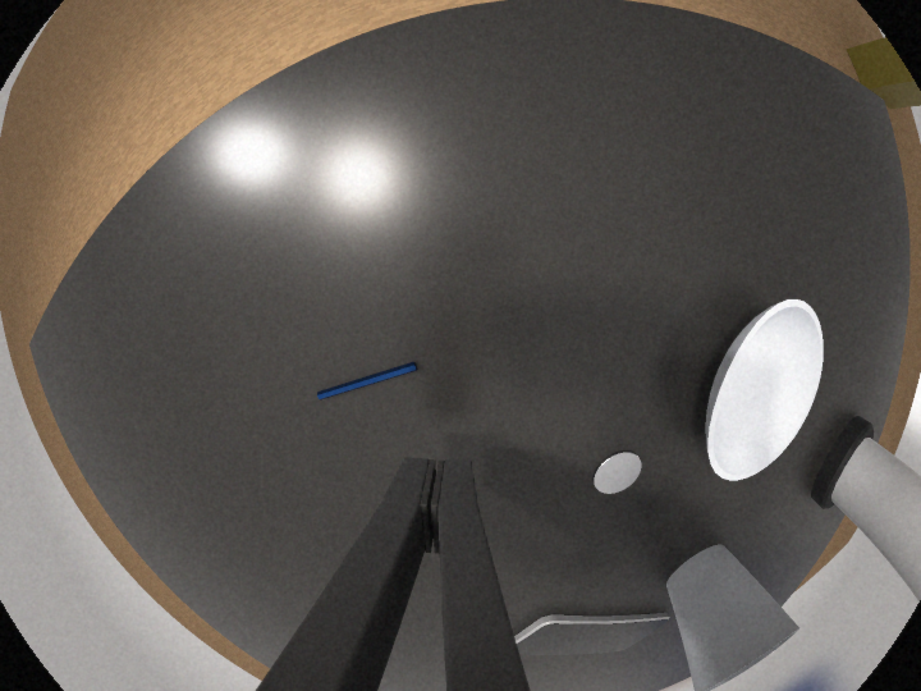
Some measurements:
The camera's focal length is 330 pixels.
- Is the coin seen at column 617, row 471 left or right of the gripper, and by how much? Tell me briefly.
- For the coin seen at column 617, row 471: 7.5 centimeters right.
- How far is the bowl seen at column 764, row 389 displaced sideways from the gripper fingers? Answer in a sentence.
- It's 15.8 centimeters right.
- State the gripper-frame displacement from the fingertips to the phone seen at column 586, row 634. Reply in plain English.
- To get to the phone seen at column 586, row 634: 10.3 centimeters right, 19.4 centimeters down and 2.7 centimeters forward.
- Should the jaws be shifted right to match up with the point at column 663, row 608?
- Yep.
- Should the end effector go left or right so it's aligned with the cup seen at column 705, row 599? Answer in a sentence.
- I'd say right.
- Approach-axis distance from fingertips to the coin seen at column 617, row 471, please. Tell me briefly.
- 3.1 centimeters or so.
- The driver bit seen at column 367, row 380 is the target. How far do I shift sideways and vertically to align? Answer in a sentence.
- Shift it 2.8 centimeters left and 2.3 centimeters up.
